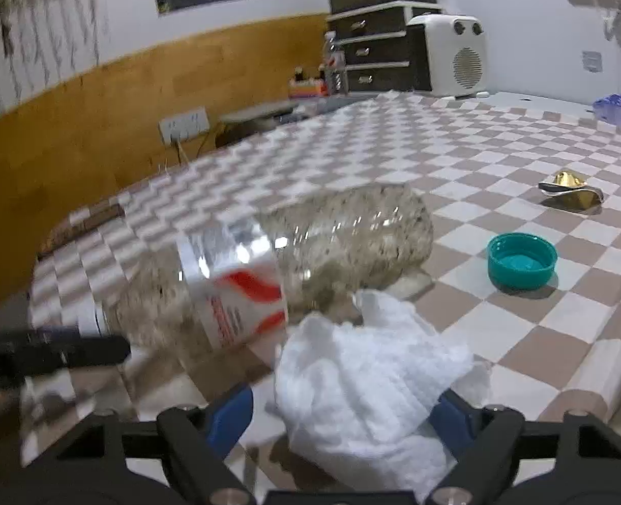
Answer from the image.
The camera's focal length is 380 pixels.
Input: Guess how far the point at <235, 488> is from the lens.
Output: The camera is 5.8 centimeters from the point at <235, 488>.
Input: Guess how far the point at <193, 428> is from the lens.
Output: The camera is 8.0 centimeters from the point at <193, 428>.
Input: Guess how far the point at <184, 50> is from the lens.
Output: The camera is 114.6 centimeters from the point at <184, 50>.
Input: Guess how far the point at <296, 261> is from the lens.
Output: The camera is 20.9 centimeters from the point at <296, 261>.
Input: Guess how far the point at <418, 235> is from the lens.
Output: The camera is 22.9 centimeters from the point at <418, 235>.
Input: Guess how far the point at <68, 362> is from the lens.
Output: The camera is 14.8 centimeters from the point at <68, 362>.
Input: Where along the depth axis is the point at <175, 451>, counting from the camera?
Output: 7.1 centimeters from the camera.
